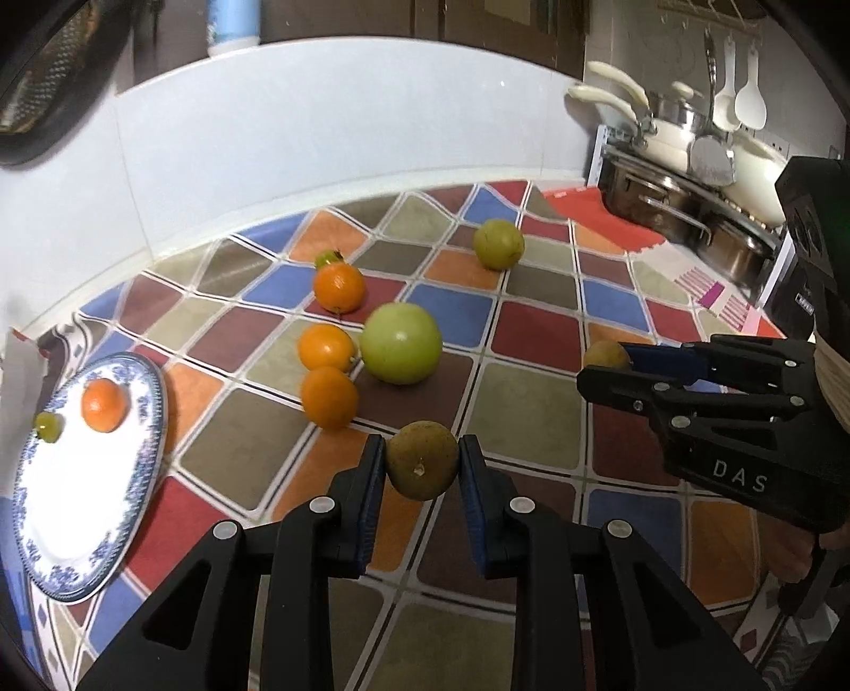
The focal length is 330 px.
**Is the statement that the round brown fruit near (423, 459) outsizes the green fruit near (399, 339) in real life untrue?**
Yes.

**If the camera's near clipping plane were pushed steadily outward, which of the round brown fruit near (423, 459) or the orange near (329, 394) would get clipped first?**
The round brown fruit.

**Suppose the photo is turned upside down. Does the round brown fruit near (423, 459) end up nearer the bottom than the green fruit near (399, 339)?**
No.

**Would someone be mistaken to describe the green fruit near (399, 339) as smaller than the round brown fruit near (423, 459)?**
Yes.

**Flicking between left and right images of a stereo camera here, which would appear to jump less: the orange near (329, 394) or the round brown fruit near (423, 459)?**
The orange.

